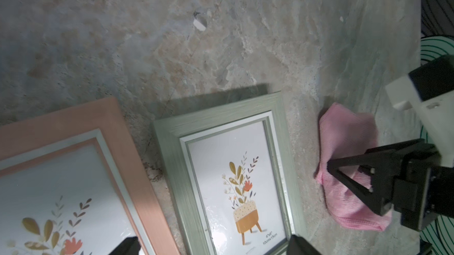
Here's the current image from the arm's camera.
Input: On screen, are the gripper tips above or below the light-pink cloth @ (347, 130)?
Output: Below.
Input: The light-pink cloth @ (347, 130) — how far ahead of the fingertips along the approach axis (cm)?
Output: 16.7 cm.
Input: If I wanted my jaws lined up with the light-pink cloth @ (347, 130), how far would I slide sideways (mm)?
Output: 192 mm to the right.
